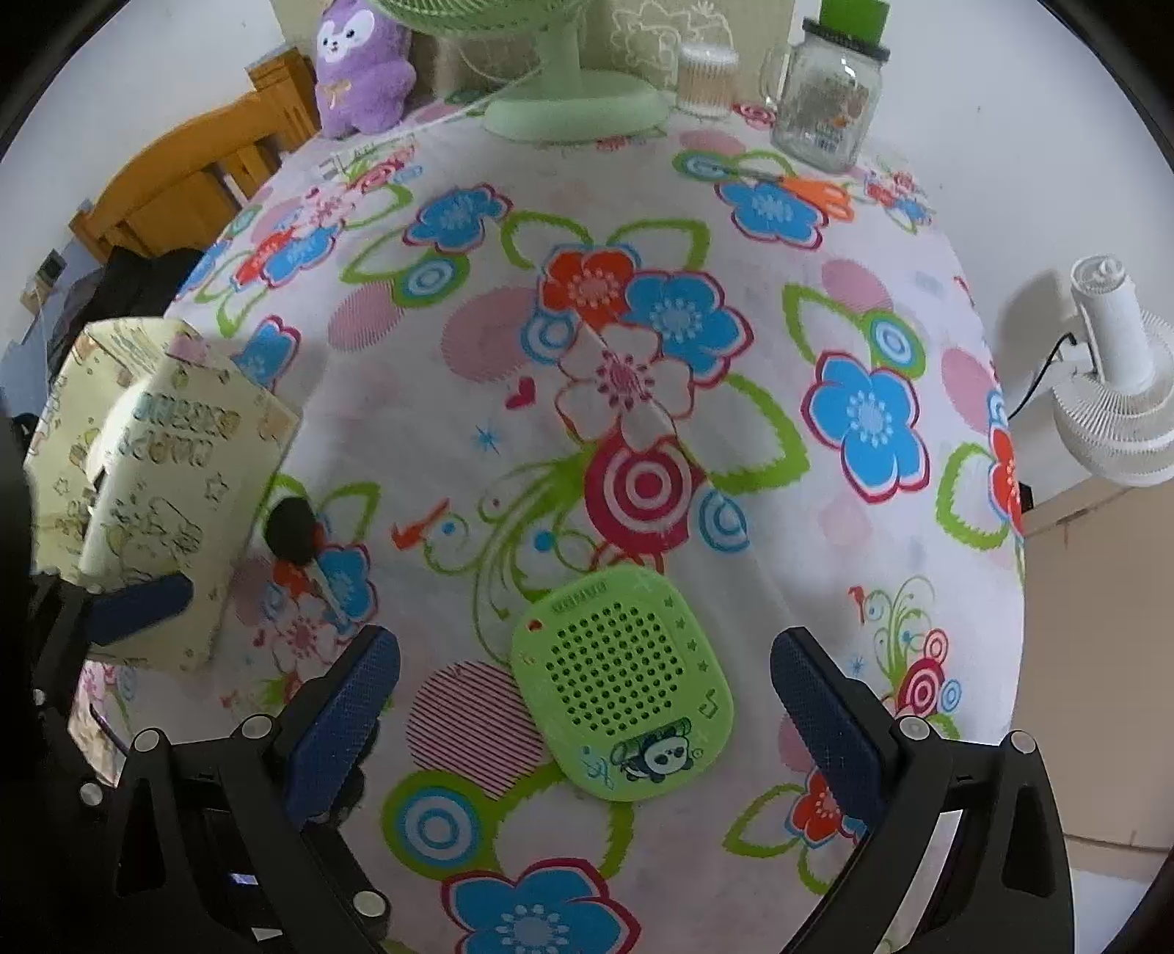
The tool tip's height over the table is 48 mm.
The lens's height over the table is 182 mm.
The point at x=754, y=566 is 0 mm above the table.
